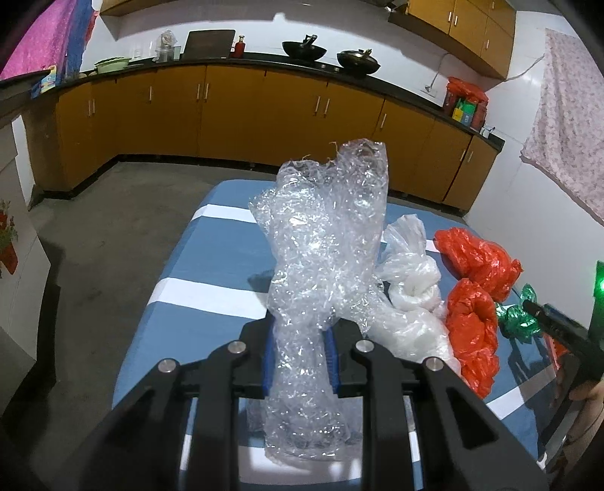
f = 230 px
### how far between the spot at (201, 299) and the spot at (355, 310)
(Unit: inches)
5.6 inches

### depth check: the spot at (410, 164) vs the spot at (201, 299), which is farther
the spot at (410, 164)

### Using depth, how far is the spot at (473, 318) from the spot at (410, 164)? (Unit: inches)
64.4 inches

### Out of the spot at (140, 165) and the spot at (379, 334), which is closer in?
the spot at (379, 334)

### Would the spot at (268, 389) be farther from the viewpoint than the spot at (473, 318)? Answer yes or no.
no

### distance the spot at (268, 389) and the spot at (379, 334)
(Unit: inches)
4.8 inches

